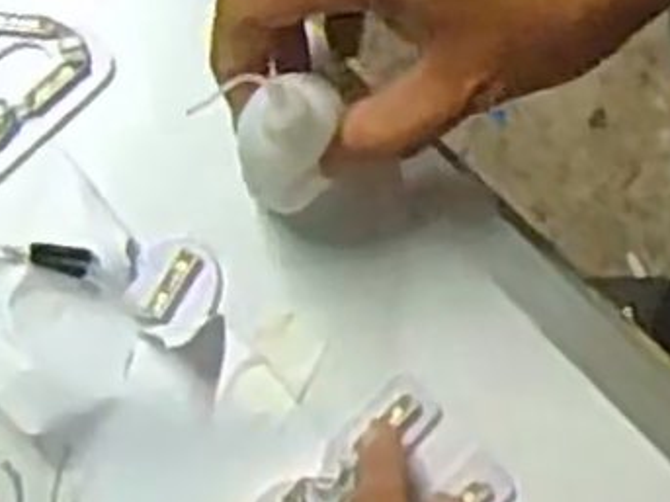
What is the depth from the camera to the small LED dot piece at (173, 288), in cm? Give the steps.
Opposite edges: (173, 240), (173, 349)
Actual span parallel to the image plane ≈ 3.7 cm
Span in the image = 349 − 240 = 109 px
Focal length ≈ 1490 px
Depth = focal length × actual span / span in the image = 1490 × 3.7 / 109 = 50.6 cm
